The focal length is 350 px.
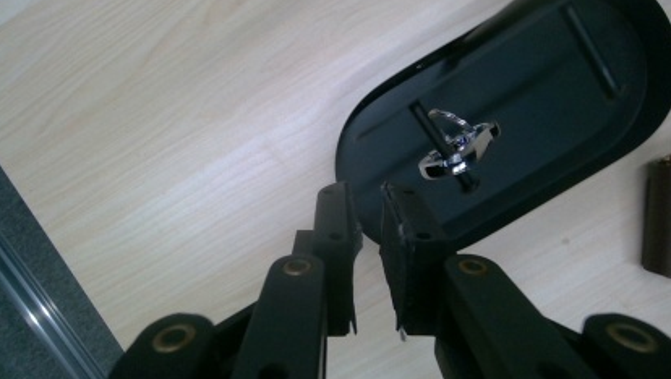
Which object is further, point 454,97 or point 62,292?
point 62,292

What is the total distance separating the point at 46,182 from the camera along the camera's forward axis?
315 mm

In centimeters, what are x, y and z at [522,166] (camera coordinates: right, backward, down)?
(16.6, -31.2, -2.1)

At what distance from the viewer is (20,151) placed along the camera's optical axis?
31.3cm

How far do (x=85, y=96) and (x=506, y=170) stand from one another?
0.38 metres

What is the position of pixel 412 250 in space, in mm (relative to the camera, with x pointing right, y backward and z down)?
(17, -78, 13)

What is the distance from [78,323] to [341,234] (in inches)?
49.22

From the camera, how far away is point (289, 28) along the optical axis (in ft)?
1.00

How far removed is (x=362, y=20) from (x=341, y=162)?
12.5cm

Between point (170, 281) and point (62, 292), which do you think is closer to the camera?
point (170, 281)

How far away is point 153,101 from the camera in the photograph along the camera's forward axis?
0.31m

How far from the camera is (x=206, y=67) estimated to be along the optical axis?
308 millimetres

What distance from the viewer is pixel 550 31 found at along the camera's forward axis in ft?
0.99

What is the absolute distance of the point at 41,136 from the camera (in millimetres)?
312

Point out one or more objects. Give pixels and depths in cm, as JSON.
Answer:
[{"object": "shiny keys", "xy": [457, 146], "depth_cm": 31.1}]

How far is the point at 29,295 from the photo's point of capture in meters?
0.99

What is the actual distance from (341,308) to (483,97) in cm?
28.1

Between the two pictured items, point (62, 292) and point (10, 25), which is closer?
point (10, 25)
